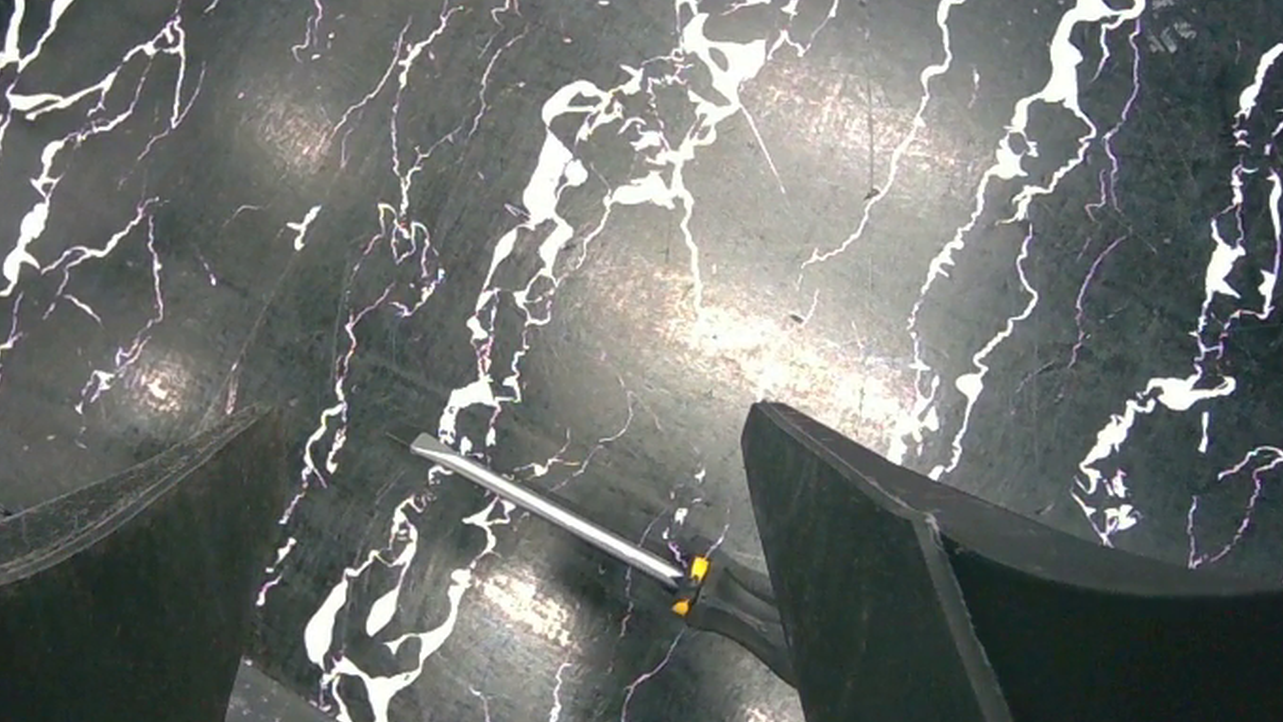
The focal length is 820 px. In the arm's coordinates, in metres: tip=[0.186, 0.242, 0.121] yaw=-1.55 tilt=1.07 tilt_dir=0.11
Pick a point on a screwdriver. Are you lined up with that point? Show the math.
Screwdriver: at (722, 592)
Going straight down, the gripper lands at: (550, 437)
Offset right in the image ~ 0.048 m
Offset up in the image ~ -0.044 m
Image right, in the arm's axes = (cos(yaw), sin(yaw)) = (cos(-1.55), sin(-1.55)) = (0.021, -1.000)
Image up, in the arm's axes = (-sin(yaw), cos(yaw)) = (1.000, 0.021)
Move = offset right * image right + offset up * image up = 0.048 * (0.021, -1.000) + (-0.044) * (1.000, 0.021) = (-0.043, -0.049) m
Goal = tip + move = (0.186, 0.242) + (-0.043, -0.049) = (0.143, 0.193) m
Distance to move = sqrt((-0.043)**2 + (-0.049)**2) = 0.065 m
Lined up (within 0.02 m)? 0.065 >= 0.02, so no
